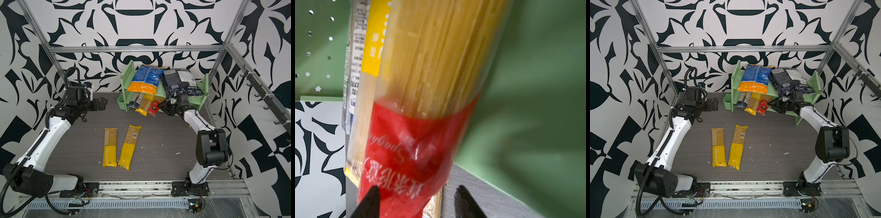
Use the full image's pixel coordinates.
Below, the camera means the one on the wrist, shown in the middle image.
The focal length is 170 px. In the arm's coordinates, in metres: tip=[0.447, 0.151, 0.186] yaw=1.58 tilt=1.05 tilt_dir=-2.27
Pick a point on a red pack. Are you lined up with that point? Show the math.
Red pack: pixel (409, 144)
Where the gripper would land, going straight down: (417, 193)
Gap right in the image: about 0.005 m (measured in the arm's xy plane; from this camera angle, the point appears left of the landing spot)
Gap up in the image: about 0.027 m
Image right, in the arm's axes = (cos(yaw), sin(yaw)) = (cos(1.58), sin(1.58)) = (-0.009, 1.000)
Image up, in the arm's axes = (-sin(yaw), cos(yaw)) = (-1.000, -0.009)
Move = gap right * image right + gap up * image up = 0.005 * (-0.009, 1.000) + 0.027 * (-1.000, -0.009) = (-0.027, 0.005) m
New position = tip + move = (0.447, 0.151) + (-0.027, 0.005) = (0.420, 0.156) m
Length of the move = sqrt((-0.027)^2 + 0.005^2) = 0.027 m
Lined up (within 0.02 m)? 0.027 >= 0.02, so no
